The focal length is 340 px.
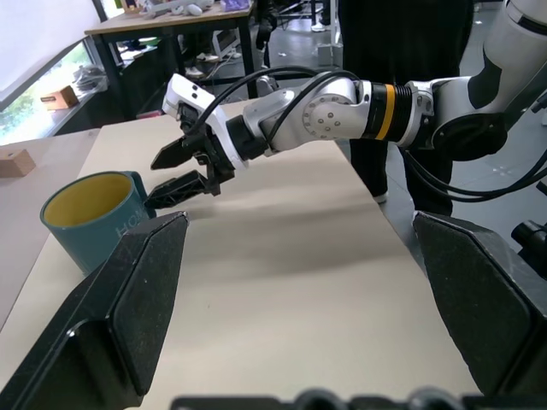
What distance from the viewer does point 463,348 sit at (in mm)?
76

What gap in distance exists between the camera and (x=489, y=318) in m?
0.068

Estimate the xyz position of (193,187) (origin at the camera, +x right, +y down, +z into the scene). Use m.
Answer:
(-0.084, -0.020, 0.358)

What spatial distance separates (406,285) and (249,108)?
0.231 metres

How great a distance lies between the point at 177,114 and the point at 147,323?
29.9 centimetres

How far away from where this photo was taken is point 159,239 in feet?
0.260

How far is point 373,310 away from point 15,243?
418mm

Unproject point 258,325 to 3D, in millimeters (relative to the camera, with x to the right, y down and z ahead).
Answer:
(-12, 100, 283)

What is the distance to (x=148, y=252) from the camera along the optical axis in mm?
73

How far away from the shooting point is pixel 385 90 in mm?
331

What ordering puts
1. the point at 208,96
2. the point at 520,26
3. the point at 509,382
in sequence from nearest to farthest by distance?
the point at 509,382 → the point at 520,26 → the point at 208,96

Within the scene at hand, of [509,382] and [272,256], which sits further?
[272,256]

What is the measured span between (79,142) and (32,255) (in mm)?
308

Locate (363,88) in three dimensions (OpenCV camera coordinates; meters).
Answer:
(0.089, -0.116, 0.330)

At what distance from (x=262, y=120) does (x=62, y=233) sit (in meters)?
0.209

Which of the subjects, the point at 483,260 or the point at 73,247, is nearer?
the point at 483,260

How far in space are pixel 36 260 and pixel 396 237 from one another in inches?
15.67

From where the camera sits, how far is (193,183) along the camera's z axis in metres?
0.355

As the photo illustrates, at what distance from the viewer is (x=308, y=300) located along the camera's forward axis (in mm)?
298

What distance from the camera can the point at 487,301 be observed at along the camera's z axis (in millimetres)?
68

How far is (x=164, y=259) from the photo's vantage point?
8.1 cm

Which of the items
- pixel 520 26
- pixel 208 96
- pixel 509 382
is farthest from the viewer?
pixel 208 96

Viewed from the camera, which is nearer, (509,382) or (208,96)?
(509,382)
